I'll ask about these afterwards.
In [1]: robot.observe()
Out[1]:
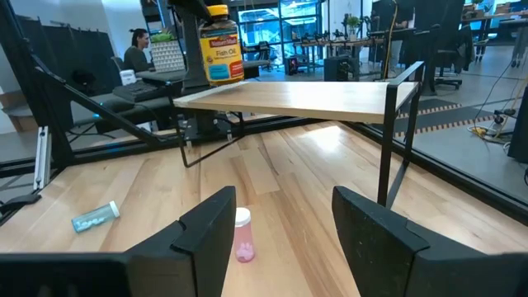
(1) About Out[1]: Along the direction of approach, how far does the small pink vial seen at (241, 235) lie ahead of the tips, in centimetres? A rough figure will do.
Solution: 15
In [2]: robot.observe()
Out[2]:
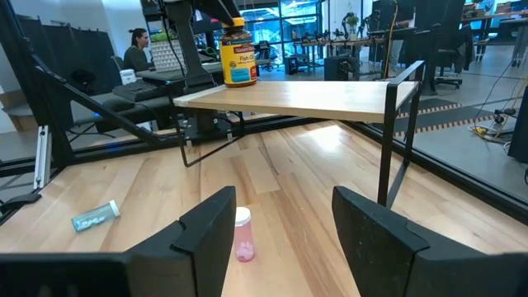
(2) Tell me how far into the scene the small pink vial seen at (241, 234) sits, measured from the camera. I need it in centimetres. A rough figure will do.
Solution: 30
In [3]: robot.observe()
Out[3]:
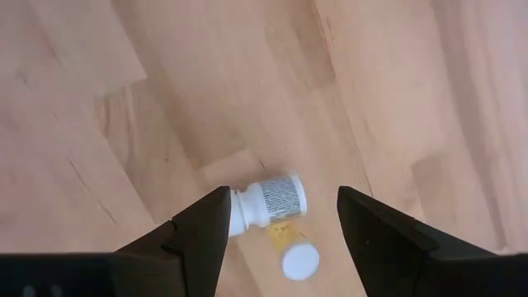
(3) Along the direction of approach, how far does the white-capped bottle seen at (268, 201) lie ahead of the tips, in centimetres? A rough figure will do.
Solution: 8
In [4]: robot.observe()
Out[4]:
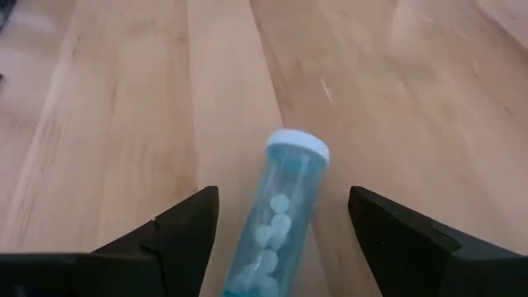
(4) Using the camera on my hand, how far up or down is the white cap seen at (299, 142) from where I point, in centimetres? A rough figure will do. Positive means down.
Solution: -2
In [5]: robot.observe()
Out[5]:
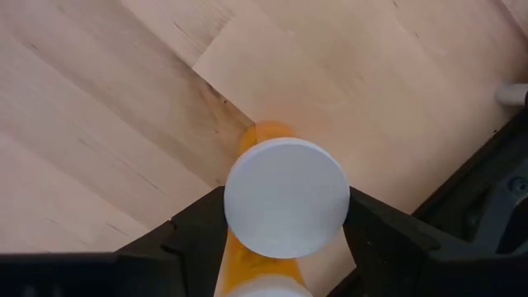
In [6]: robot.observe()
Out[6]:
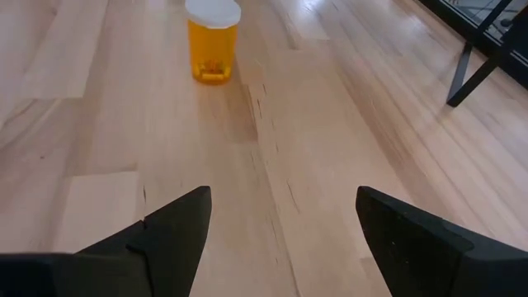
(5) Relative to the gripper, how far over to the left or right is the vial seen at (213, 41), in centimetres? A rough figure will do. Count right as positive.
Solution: -5
